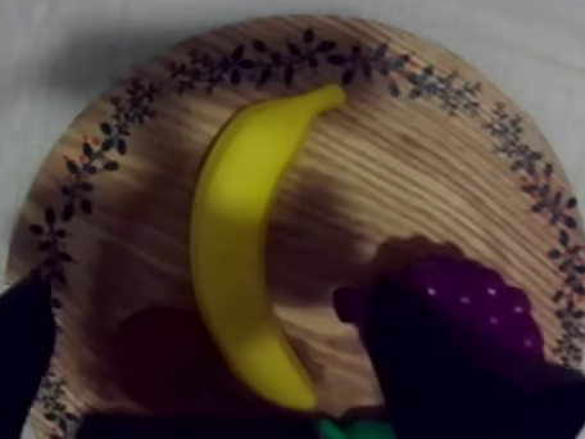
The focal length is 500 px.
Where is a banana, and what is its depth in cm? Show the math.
Pixel: (240, 239)
Edges: (246, 386), (273, 100)
Size in pixels = √((273 − 246)² + (386 − 100)²) = 287 px
Actual size ≈ 12.5 cm
Distance from the camera = focal length × actual size ÷ size in pixels = 500 × 12.5 ÷ 287 = 21.8 cm
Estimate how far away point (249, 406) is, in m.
0.216
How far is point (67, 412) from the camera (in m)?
0.238
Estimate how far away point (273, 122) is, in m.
0.206
